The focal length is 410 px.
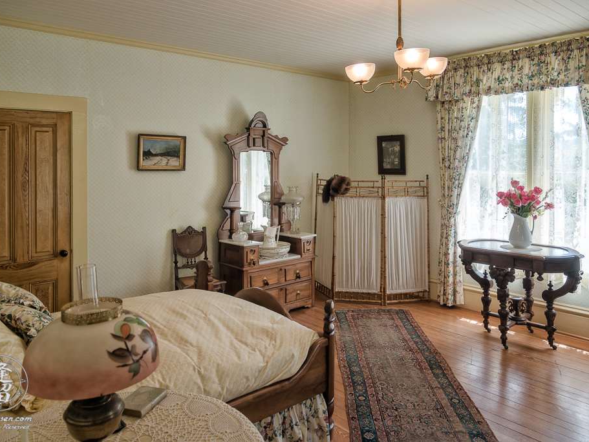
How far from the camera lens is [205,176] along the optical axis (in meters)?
4.84

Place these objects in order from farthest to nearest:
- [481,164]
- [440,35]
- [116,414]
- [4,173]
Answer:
[481,164] > [440,35] > [4,173] > [116,414]

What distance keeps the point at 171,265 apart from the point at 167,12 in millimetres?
2552

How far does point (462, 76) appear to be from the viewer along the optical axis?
4.99 metres

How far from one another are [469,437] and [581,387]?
1340 mm

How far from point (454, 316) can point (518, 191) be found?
1.72 metres

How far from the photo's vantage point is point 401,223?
18.0 feet

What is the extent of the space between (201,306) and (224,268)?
84.3 inches

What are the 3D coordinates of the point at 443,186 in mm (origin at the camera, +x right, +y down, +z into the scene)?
(1893, -445, 5360)

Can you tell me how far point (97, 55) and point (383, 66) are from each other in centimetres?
355

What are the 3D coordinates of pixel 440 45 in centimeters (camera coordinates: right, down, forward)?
(162, -195, 467)

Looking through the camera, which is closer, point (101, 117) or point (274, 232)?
point (101, 117)

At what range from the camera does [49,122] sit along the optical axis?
378 cm

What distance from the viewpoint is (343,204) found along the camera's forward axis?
549 cm

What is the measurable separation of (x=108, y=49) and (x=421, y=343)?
4.26m

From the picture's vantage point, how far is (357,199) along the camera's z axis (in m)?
5.47

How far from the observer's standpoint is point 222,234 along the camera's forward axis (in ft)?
16.0

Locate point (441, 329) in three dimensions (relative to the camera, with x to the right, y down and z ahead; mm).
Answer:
(1602, 1181, 4596)

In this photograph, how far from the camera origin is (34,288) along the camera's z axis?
149 inches

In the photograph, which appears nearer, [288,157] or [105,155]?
[105,155]

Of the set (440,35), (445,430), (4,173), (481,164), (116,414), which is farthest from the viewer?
(481,164)

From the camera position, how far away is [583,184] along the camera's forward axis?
173 inches

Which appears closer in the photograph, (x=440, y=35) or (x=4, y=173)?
(x=4, y=173)
